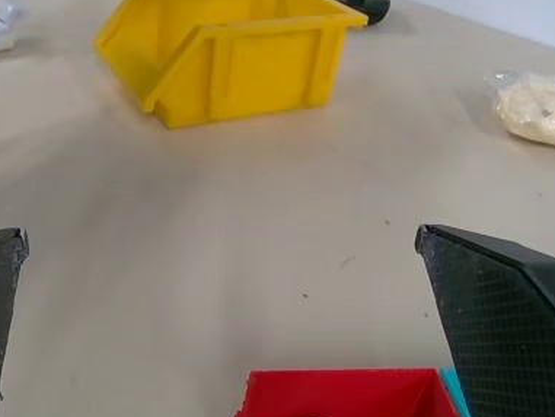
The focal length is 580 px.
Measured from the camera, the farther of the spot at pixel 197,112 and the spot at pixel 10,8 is the spot at pixel 10,8.
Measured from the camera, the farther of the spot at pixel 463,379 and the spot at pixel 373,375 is the spot at pixel 373,375.
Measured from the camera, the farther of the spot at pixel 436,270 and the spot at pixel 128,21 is the spot at pixel 128,21.
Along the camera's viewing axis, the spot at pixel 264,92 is 45.1 centimetres out.
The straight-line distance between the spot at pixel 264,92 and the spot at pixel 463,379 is 38.0 centimetres.
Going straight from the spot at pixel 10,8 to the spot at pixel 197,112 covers 22.9 centimetres.
